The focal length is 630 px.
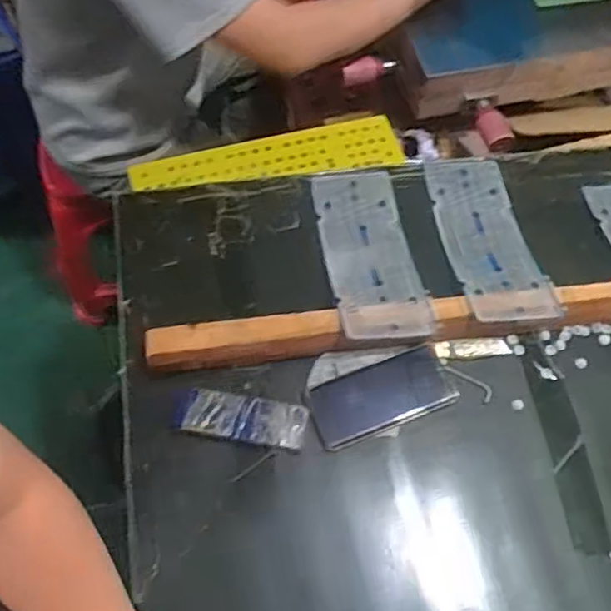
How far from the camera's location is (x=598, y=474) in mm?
692

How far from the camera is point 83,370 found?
1.398 metres

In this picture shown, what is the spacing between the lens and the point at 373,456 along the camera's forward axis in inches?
27.19

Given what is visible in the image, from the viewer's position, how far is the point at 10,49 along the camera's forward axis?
1.348 metres

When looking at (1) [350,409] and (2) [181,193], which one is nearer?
(1) [350,409]

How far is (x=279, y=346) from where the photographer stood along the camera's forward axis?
28.00 inches

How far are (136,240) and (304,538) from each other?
15.86 inches

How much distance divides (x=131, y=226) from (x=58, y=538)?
1.377 feet

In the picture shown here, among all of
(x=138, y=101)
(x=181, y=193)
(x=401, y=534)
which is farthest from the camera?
(x=138, y=101)

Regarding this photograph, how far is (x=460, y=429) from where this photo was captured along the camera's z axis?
2.318 ft

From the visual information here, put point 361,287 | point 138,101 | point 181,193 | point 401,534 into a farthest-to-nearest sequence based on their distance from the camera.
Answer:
1. point 138,101
2. point 181,193
3. point 361,287
4. point 401,534

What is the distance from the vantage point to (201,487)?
671mm

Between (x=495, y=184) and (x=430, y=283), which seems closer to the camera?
(x=430, y=283)

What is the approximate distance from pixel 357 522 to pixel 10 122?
47.64 inches

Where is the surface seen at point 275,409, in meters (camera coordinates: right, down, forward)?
(-0.032, 0.112, 0.687)

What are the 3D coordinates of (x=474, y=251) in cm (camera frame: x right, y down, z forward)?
(21.3, -6.8, 79.9)

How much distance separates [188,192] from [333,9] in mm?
328

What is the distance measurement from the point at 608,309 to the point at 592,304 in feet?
0.071

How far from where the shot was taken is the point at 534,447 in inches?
27.72

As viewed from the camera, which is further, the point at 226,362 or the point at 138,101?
the point at 138,101

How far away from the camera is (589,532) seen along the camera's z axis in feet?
2.184

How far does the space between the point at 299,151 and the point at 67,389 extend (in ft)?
2.625

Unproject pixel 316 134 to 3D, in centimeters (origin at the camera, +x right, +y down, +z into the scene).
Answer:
(1.6, -24.8, 91.9)
